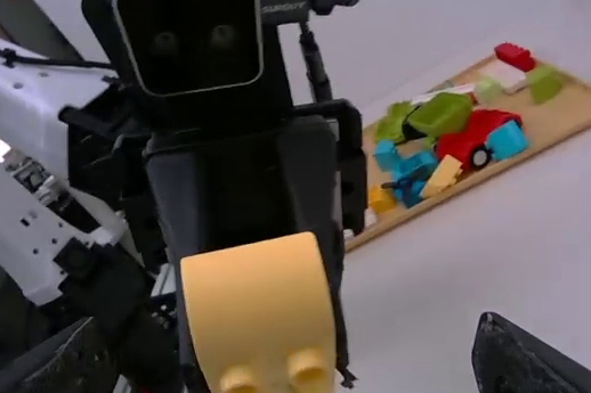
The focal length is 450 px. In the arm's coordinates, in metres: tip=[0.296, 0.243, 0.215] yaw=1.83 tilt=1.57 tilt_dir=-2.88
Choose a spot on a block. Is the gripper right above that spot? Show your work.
Block: at (260, 319)
Where the gripper would land: (324, 378)
Offset right in the image ≈ -0.006 m
Offset up in the image ≈ 0.007 m
Image right, in the arm's axes = (cos(yaw), sin(yaw)) = (cos(1.83), sin(1.83)) = (-0.256, 0.967)
Image up, in the arm's axes = (-sin(yaw), cos(yaw)) = (-0.967, -0.256)
Move = offset right · image right + offset up · image up = -0.006 · (-0.256, 0.967) + 0.007 · (-0.967, -0.256) = (-0.005, -0.008) m
Target = tip + move = (0.296, 0.243) + (-0.005, -0.008) = (0.291, 0.235) m
Distance to move = √((-0.005)² + (-0.008)²) = 0.009 m
Lined up (within 0.02 m)? 0.009 < 0.02, so yes
